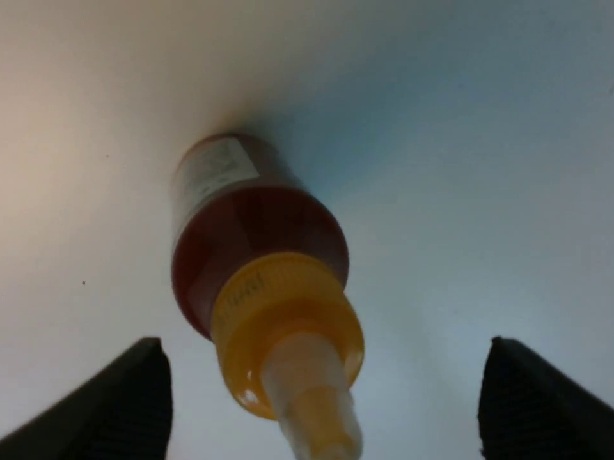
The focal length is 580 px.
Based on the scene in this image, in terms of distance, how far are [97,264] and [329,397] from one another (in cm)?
17.4

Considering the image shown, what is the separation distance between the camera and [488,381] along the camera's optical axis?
115 millimetres

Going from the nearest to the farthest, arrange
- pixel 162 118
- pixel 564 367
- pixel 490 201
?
pixel 162 118
pixel 490 201
pixel 564 367

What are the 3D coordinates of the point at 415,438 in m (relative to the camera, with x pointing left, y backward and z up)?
(-0.059, -0.312, -0.113)

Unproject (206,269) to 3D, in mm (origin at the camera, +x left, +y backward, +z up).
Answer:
(25, -144, -10)

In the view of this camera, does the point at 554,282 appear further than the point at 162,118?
Yes

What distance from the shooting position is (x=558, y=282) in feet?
0.977

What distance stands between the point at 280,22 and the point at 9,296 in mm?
157

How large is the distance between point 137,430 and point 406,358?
0.699ft

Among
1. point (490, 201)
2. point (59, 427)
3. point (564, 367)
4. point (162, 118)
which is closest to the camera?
point (59, 427)

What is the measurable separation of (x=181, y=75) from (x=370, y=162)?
0.087 meters

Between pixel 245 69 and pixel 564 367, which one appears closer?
pixel 245 69

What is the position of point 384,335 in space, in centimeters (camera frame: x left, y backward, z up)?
(-3.8, -28.5, -5.2)

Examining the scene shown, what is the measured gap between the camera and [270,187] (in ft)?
0.504

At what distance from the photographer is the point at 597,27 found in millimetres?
258

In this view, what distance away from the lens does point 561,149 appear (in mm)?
273

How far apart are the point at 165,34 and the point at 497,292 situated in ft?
0.647

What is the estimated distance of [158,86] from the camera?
0.228 m

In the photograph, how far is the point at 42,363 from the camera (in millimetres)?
253

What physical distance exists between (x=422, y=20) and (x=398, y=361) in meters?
0.162

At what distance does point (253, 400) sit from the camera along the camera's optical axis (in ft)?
0.373

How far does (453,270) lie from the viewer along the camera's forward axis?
0.282 meters

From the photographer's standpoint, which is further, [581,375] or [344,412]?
[581,375]
